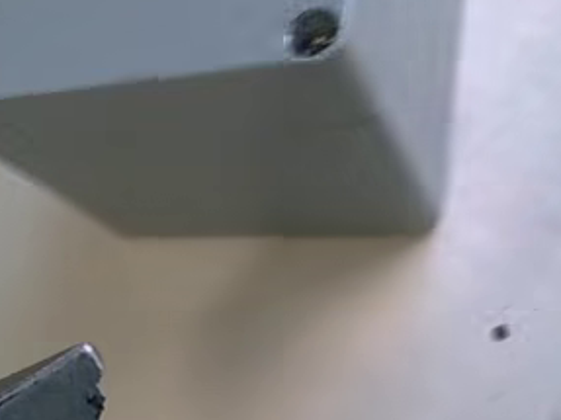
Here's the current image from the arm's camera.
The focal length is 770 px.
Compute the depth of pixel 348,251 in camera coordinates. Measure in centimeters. Around 16 centimeters.
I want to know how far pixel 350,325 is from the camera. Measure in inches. About 6 inches.
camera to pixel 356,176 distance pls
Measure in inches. 5 inches.
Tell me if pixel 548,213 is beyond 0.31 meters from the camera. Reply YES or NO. NO
